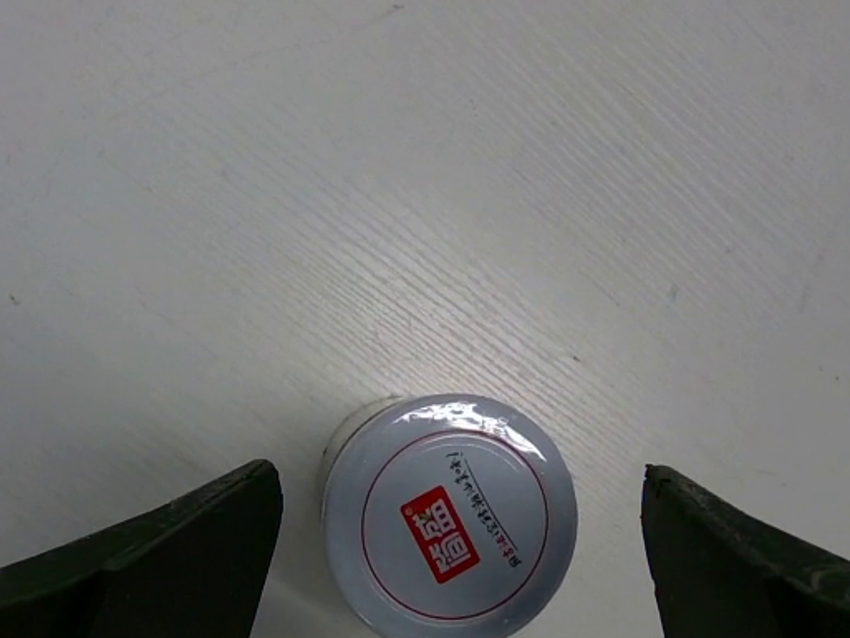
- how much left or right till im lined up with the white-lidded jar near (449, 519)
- 0.2 centimeters left
